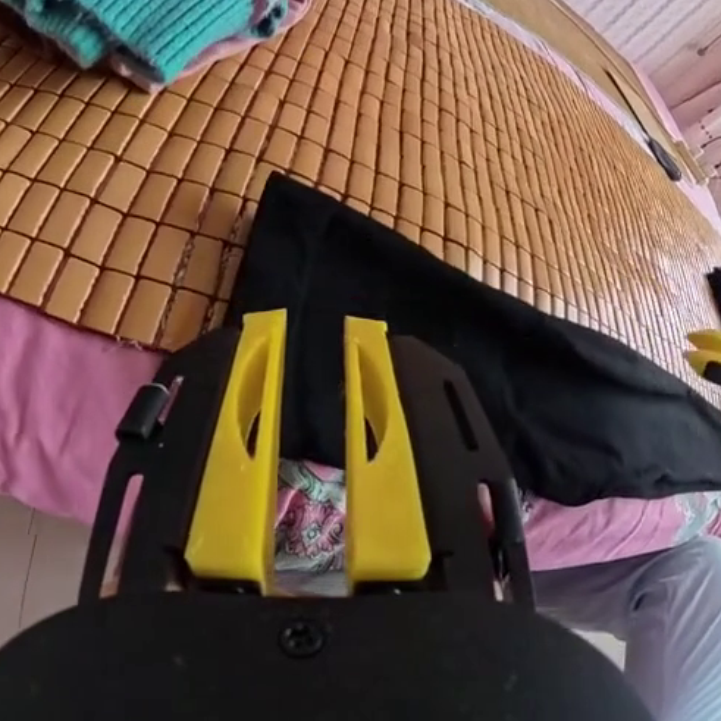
Compute the depth of the spot at x=298, y=143 in camera coordinates. (Unit: millimeters) Return JSON.
Answer: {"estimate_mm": 337}
Can you tell if the spot at x=523, y=479 is more than 720 mm away from the camera? Return JSON.
Answer: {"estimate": false}
checking depth order, the spot at x=501, y=216 or the spot at x=545, y=106 nearer the camera? Return JSON.
Answer: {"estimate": "spot at x=501, y=216"}
Relative to the spot at x=31, y=203, how far back does the spot at x=464, y=303 sit? (Unit: millimeters) Return JSON.
Answer: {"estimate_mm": 133}
Say the depth of the spot at x=11, y=235. (Unit: millimeters) Return JSON.
Answer: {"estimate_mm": 203}
The spot at x=31, y=203 from the spot at x=11, y=235, distance? (Unit: millimeters) Return JSON.
Answer: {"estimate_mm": 29}
